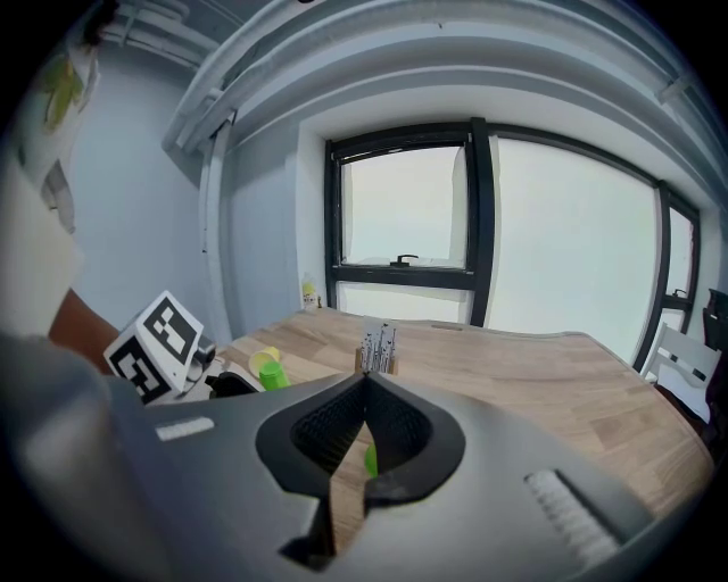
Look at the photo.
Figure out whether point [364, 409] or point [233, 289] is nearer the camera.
Closer: point [364, 409]
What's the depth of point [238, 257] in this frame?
It's 1.115 m away.
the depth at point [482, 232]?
Maybe 0.721 m.
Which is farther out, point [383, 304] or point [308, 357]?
Point [383, 304] is the more distant one.
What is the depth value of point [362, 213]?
Roughly 1.055 m.
